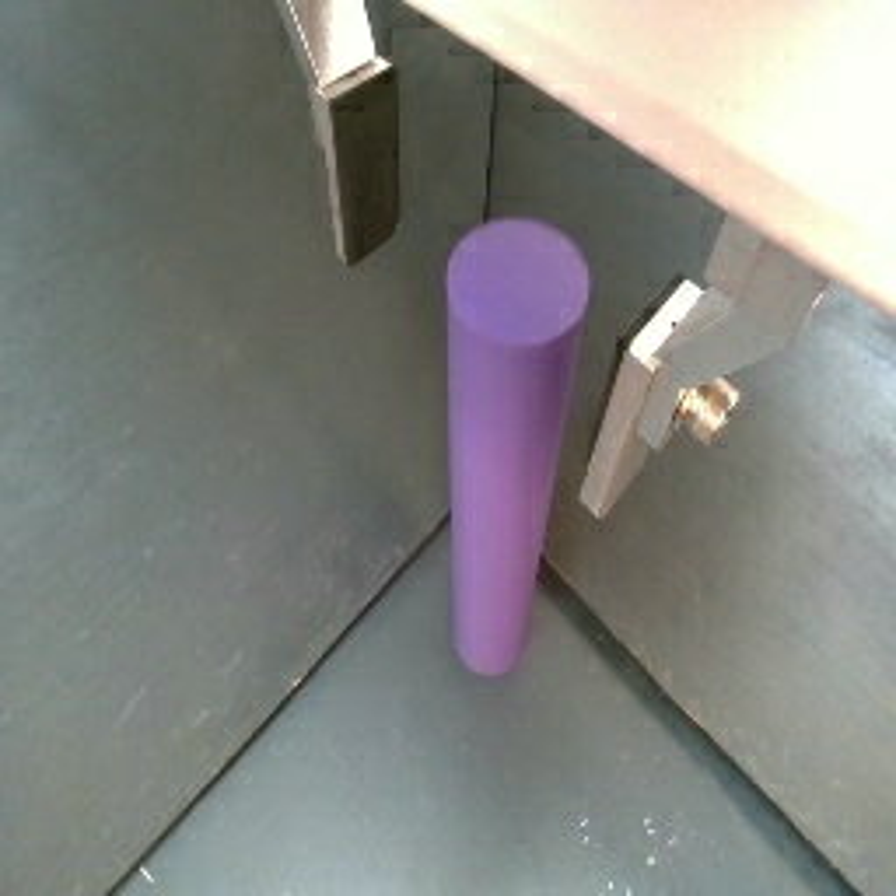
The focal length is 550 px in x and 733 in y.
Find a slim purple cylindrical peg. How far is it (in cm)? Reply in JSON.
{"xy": [519, 292], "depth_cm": 12.1}
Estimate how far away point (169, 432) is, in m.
0.20
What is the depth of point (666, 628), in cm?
21.9
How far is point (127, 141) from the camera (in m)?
0.19
